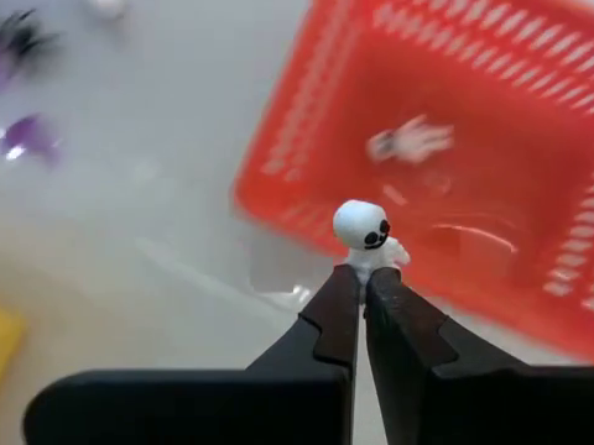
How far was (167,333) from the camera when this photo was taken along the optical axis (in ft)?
0.688

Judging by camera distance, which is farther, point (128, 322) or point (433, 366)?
point (128, 322)

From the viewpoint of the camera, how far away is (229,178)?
0.666 feet

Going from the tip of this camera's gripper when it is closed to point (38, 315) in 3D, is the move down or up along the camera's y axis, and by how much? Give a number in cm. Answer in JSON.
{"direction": "down", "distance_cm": 3.0}

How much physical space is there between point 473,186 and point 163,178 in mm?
151

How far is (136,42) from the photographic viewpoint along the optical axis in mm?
206

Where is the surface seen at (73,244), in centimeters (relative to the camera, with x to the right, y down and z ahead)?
(-11.3, 1.1, 21.4)

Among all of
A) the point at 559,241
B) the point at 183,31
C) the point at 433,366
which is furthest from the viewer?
the point at 183,31

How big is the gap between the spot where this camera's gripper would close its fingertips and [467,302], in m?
0.054

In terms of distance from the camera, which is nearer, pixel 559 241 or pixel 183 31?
pixel 559 241

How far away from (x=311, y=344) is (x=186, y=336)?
15.9 cm

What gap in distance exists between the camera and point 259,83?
0.200m

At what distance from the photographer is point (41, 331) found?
0.218m

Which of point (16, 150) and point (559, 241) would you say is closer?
point (559, 241)

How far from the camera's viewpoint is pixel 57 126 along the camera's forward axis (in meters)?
0.213

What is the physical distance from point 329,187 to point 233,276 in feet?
0.215

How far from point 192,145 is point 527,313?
0.170 metres

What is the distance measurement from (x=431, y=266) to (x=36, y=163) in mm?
204

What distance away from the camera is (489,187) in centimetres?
18.4

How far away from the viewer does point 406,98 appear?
187 mm

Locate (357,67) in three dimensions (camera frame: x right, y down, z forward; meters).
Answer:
(0.028, -0.073, 0.187)

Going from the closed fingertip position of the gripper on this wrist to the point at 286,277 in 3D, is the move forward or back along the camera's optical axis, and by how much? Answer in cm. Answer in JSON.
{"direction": "forward", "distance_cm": 9.3}

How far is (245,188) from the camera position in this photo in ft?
0.473

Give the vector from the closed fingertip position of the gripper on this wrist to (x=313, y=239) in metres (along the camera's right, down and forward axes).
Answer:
(-0.014, -0.012, 0.036)

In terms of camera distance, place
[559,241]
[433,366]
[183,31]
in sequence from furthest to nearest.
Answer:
[183,31]
[559,241]
[433,366]

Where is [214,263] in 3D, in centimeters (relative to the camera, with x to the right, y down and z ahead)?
(-4.1, 2.1, 20.5)

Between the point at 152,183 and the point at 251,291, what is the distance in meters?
0.073
